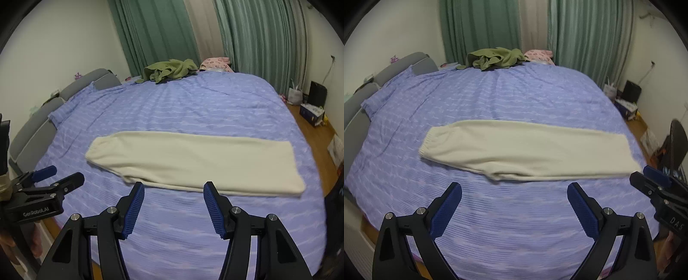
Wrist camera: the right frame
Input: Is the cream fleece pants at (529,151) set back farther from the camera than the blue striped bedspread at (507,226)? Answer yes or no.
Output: yes
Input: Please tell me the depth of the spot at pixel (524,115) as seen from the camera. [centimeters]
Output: 60.7 centimetres
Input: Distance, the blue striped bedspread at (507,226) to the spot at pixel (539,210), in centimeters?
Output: 9.8 centimetres
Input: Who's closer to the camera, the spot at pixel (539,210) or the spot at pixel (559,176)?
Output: the spot at pixel (539,210)
